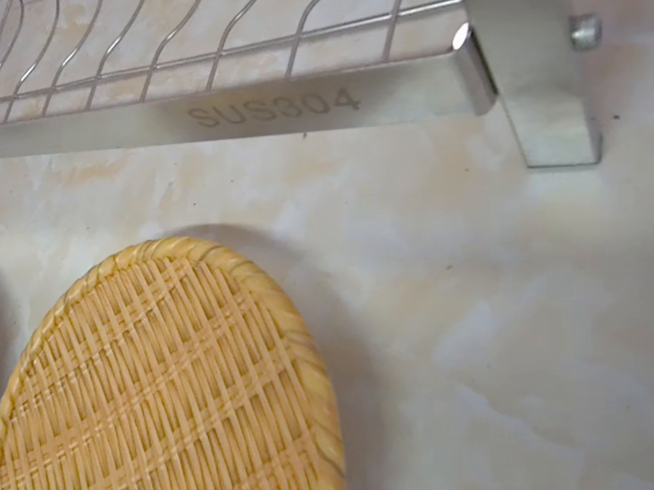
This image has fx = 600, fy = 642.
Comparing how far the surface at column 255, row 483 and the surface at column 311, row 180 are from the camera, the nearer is the surface at column 255, row 483.
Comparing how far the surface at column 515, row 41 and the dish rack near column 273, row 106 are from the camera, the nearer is the surface at column 515, row 41.
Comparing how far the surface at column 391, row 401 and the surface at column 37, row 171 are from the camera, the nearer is the surface at column 391, row 401.
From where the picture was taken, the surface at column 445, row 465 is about 20.2 centimetres away.
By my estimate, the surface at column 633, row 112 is 21.8 centimetres from the camera.
